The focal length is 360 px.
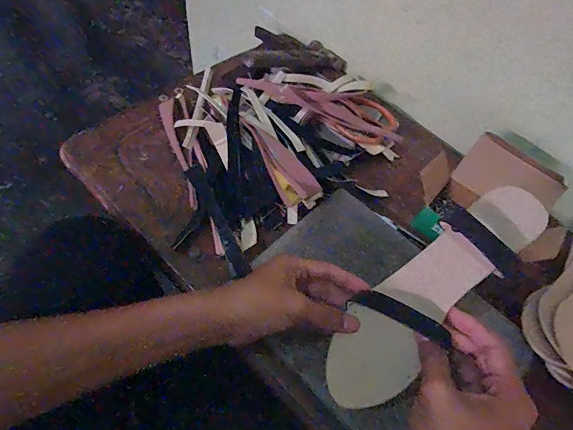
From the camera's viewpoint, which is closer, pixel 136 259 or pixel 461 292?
pixel 461 292

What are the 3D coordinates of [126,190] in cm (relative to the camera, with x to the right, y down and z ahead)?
(-20.6, -3.2, 46.7)

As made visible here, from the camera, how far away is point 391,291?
33.2cm

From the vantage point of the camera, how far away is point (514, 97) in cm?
48.0

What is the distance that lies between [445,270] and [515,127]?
0.982 ft

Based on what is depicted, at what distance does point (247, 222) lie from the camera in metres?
0.451

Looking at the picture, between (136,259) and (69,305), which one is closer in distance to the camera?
(69,305)

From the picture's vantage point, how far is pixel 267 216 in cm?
45.4

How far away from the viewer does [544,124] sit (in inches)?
18.57

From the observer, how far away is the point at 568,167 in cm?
48.4

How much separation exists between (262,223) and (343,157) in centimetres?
15.5

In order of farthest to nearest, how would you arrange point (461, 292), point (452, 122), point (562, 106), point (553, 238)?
point (452, 122) > point (562, 106) > point (553, 238) > point (461, 292)

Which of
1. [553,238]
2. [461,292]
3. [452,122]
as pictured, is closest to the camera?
[461,292]

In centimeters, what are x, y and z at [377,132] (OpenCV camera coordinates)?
(13.5, -12.2, 53.8)

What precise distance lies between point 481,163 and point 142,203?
43.8cm

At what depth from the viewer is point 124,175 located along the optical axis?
18.97 inches

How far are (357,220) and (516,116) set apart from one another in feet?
0.840

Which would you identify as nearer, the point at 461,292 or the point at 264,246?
the point at 461,292

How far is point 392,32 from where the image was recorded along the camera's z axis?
1.856ft

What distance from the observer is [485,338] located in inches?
11.21

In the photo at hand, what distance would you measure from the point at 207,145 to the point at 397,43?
0.338 m

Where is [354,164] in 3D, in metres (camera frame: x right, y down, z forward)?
(0.097, -0.072, 0.517)

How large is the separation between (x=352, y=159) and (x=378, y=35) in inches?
8.95
